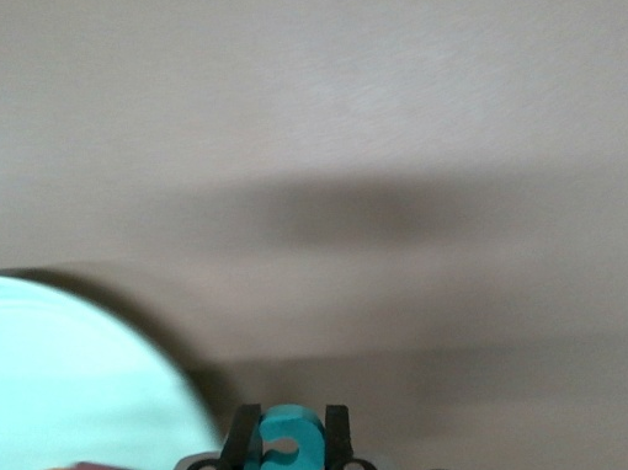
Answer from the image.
**Question:** Tell me the distance from the camera to point (60, 203).
**Answer:** Looking through the camera, point (60, 203) is about 20.2 cm away.

**Question:** Could you check which is nearer to the camera, point (107, 289) or point (539, 92)?
**Answer:** Of point (107, 289) and point (539, 92), the camera is closer to point (539, 92).

**Question:** How far away does point (63, 71) sit from the point where this was shot?
**Answer:** Point (63, 71) has a depth from the camera of 19.3 cm.

